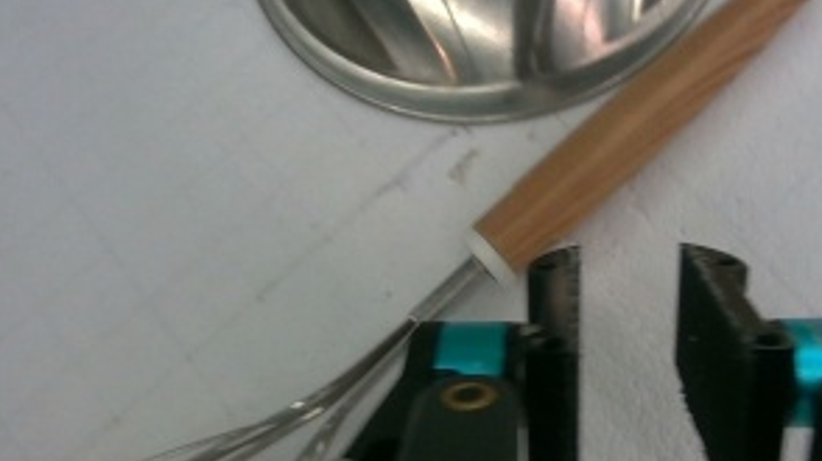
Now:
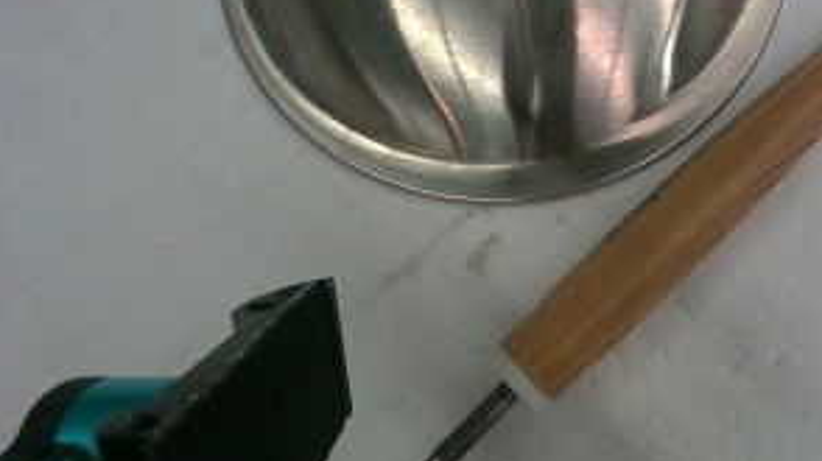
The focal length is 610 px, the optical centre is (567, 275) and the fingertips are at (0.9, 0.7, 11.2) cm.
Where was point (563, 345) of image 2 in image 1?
[524, 217]
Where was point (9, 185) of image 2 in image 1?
[64, 116]
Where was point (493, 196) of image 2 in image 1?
[474, 116]
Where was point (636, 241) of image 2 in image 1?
[587, 134]
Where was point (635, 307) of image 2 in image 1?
[588, 191]
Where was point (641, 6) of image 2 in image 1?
out of view
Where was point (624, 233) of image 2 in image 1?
[578, 130]
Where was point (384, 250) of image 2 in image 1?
[377, 164]
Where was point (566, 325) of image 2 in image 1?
[527, 202]
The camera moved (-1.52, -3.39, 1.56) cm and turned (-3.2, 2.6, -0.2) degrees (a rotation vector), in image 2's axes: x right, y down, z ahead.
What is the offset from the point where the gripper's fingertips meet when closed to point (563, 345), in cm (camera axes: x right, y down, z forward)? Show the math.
Match in image 1: (524, 217)
Lens distortion: small
Corrected for the turn = (524, 217) rotated by (3.2, -2.6, 0.2) degrees = (496, 182)
Disparity in y = 182 - 345 = -163 px
Pixels from centre = 182 - 275 = -93 px
Depth = (focal length * move down - pixels from centre * move ahead) / disparity = (610 * (-3.39) - (-93) * 1.56) / (-163) = (-2067.9 - (-145.08)) / (-163) = -1922.82 / (-163) = 11.8 cm
Right of the camera = (x - centre x) * depth / focal length = (563 - 567) * 11.8 / 610 = -0.1 cm
Down from the camera = (y - centre y) * depth / focal length = (345 - 275) * 11.8 / 610 = 1.4 cm
From the fingertips = (right, down, depth) - fingertips = (-0.1, 1.4, 11.8) - (0.9, 0.7, 11.2) = (-1.0, 0.7, 0.6) cm
If I closed now, would that point be between the fingertips? yes
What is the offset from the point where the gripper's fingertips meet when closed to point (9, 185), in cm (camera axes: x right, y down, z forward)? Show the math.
Match in image 1: (64, 116)
Lens distortion: small
Corrected for the turn = (64, 116) rotated by (3.2, -2.6, 0.2) degrees = (7, 70)
Disparity in y = 70 - 185 = -115 px
Pixels from centre = 70 - 275 = -205 px
Depth = (focal length * move down - pixels from centre * move ahead) / disparity = (610 * (-3.39) - (-205) * 1.56) / (-115) = (-2067.9 - (-319.8)) / (-115) = -1748.1 / (-115) = 15.2 cm
Right of the camera = (x - centre x) * depth / focal length = (9 - 567) * 15.2 / 610 = -13.9 cm
Down from the camera = (y - centre y) * depth / focal length = (185 - 275) * 15.2 / 610 = -2.2 cm
From the fingertips = (right, down, depth) - fingertips = (-13.9, -2.2, 15.2) - (0.9, 0.7, 11.2) = (-14.8, -2.9, 4.0) cm
If I closed now, would that point be between the fingertips? no
